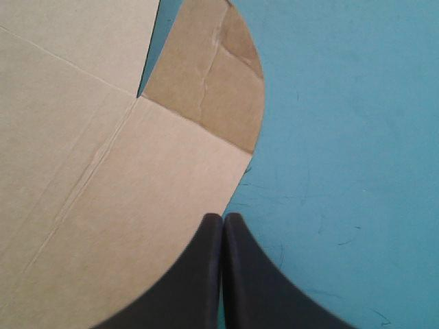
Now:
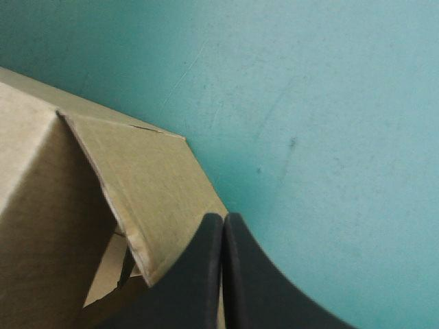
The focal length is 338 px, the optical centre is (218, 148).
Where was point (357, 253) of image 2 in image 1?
[356, 57]
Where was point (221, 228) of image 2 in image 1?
on the gripper
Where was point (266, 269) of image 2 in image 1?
on the gripper
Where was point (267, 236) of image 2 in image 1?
[262, 49]
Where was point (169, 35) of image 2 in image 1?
out of view
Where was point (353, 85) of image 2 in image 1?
out of view
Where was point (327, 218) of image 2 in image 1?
[321, 27]
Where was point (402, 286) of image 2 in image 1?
[409, 85]
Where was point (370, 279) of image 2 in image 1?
[374, 80]
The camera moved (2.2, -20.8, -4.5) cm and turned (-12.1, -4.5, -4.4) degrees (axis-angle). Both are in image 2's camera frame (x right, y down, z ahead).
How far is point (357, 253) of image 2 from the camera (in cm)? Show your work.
Same point in image 1: (356, 57)
Lens distortion: small
Without the rotation = (356, 57) rotated by (12.1, 4.5, 4.4) degrees = (412, -17)
Parallax in y = -17 − 253 = -270 px
Pixels from centre = -17 − 148 = -165 px
Depth = (focal length × move down − pixels from centre × move ahead) / parallax = (338 × (-20.8) − (-165) × (-4.5)) / (-270) = (-7030.4 − 742.5) / (-270) = -7772.9 / (-270) = 28.8 cm
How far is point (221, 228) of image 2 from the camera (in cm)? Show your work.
Same point in image 1: it moves with the camera, so can't triangulate
Depth ≈ 10.6 cm
